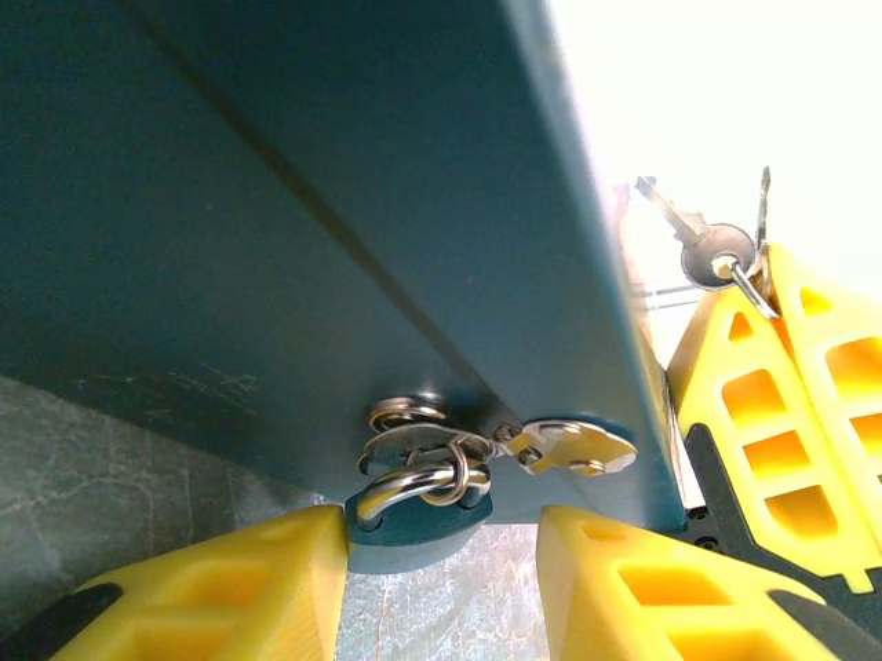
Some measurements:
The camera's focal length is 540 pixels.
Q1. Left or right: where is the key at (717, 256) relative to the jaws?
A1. right

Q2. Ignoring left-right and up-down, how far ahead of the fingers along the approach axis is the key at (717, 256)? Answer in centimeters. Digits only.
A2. 4.0

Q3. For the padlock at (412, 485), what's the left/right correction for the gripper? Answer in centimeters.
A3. left by 0.4

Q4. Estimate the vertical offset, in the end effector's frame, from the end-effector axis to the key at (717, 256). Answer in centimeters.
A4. up by 3.7

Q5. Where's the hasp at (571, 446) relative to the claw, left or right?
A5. right

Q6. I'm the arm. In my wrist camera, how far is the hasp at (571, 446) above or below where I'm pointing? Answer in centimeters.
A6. up by 2.0

